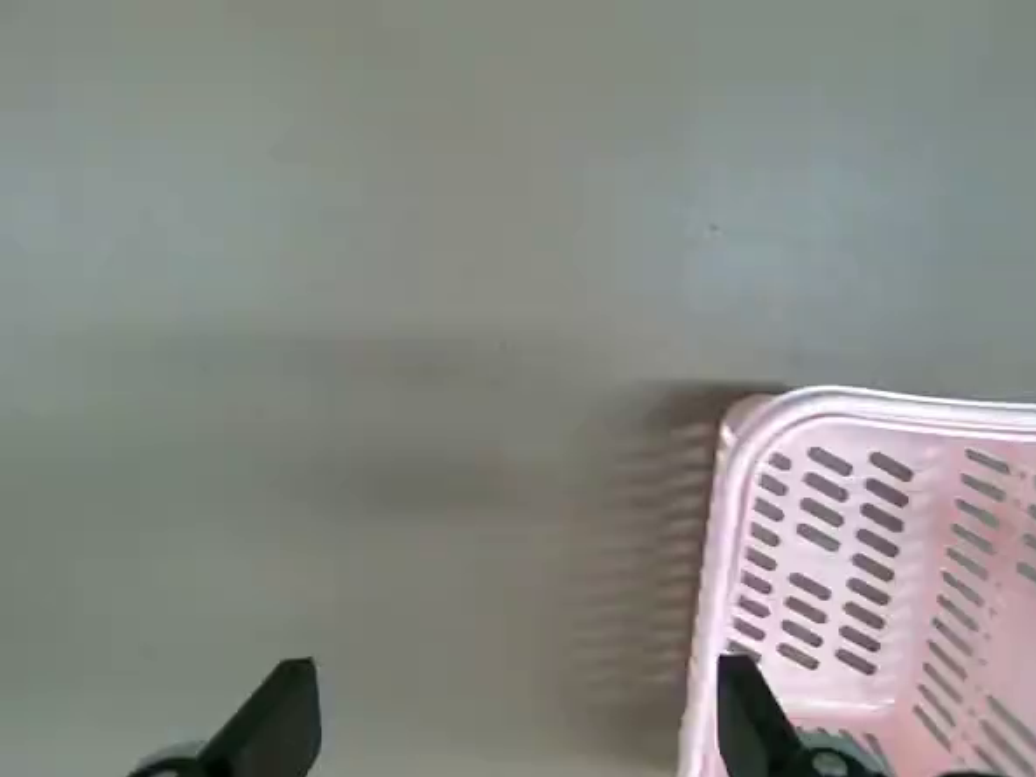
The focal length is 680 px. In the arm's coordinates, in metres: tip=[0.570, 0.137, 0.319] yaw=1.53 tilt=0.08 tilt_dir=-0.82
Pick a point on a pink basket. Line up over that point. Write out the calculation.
Pink basket: at (911, 568)
Where the gripper would land: (577, 422)
Error right in the picture ≈ 0.231 m
Error up in the picture ≈ -0.102 m
Picture right, in the arm's axes = (cos(yaw), sin(yaw)) = (cos(1.53), sin(1.53)) = (0.041, 0.999)
Picture up, in the arm's axes = (-sin(yaw), cos(yaw)) = (-0.999, 0.041)
Move = error right × picture right + error up × picture up = 0.231 × (0.041, 0.999) + (-0.102) × (-0.999, 0.041) = (0.111, 0.227) m
New position = tip + move = (0.570, 0.137) + (0.111, 0.227) = (0.681, 0.364) m
Length of the move = √(0.111² + 0.227²) = 0.253 m
Lined up before moving (within 0.02 m)? 0.253 ≥ 0.02, so no
